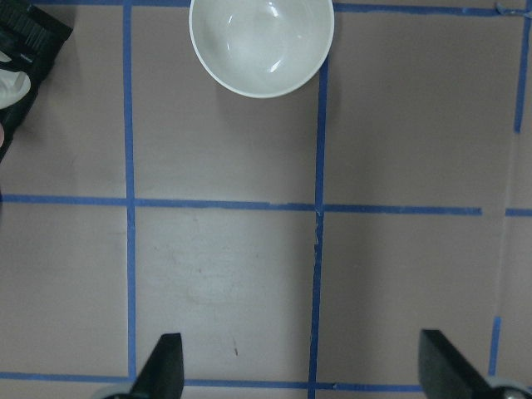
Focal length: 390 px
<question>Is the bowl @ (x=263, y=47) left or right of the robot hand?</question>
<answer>Left, that's it.</answer>
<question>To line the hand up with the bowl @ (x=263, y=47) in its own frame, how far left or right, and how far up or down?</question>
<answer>It's 0.8 in to the left and 8.1 in up.</answer>
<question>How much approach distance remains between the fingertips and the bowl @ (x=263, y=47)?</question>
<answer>13.0 in or so.</answer>
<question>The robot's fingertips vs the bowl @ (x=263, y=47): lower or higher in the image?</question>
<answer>In the image, the robot's fingertips appear lower than the bowl @ (x=263, y=47).</answer>
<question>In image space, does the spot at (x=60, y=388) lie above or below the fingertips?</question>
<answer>In the photo, the spot at (x=60, y=388) is below the fingertips.</answer>
